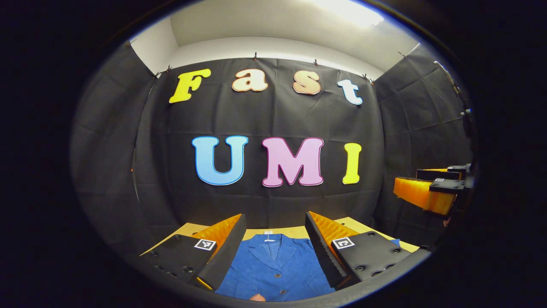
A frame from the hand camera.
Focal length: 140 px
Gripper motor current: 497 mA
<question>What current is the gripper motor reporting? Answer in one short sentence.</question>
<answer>The gripper motor is reporting a current of 497 mA.</answer>
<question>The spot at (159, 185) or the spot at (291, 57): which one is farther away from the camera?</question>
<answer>spot at (291, 57)</answer>
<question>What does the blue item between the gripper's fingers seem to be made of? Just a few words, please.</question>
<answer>Blue woven fabric</answer>
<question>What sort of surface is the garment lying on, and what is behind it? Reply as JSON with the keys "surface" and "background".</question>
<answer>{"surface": "yellowish tabletop", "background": "black curtain with colorful letters"}</answer>
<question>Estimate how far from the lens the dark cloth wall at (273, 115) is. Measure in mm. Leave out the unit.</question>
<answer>749</answer>
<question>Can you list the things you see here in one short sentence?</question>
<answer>I can see colorful letters on a dark curtain, a blue garment on a table, two gripper fingers with square markers, and another black and orange device at the right.</answer>
